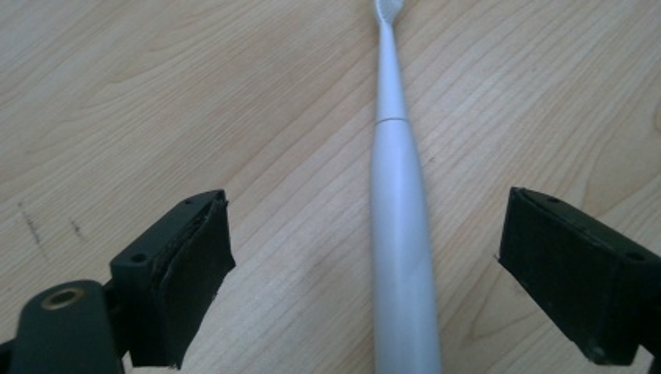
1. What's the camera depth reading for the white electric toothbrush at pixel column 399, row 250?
approximately 0.138 m
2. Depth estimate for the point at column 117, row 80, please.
approximately 0.205 m
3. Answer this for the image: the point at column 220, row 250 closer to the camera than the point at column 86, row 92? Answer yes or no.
yes
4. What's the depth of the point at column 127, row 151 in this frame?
approximately 0.190 m
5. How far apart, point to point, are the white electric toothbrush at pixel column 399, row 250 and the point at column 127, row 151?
approximately 0.160 m
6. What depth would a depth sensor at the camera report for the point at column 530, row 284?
approximately 0.087 m
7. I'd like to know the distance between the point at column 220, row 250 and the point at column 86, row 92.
approximately 0.181 m
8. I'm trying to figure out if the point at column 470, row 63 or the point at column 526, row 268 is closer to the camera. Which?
the point at column 526, row 268
